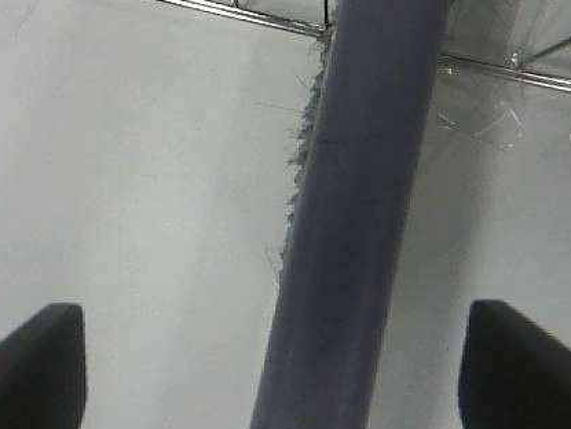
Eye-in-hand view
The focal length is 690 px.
**Question:** How far from the camera would you say the surface at (135, 424) is?
**Answer:** It's roughly 29.0 centimeters from the lens.

**Question:** How far from the camera would you say the surface at (11, 201) is?
**Answer:** It's roughly 28.6 centimeters from the lens.

**Question:** How far from the camera would you say the surface at (119, 428) is?
**Answer:** It's roughly 29.1 centimeters from the lens.

**Question:** How far from the camera would you say the surface at (186, 325) is?
**Answer:** It's roughly 28.3 centimeters from the lens.

**Question:** How far from the camera would you say the surface at (37, 209) is?
**Answer:** It's roughly 28.5 centimeters from the lens.

**Question:** How far from the camera would you say the surface at (555, 28) is?
**Answer:** It's roughly 25.3 centimeters from the lens.

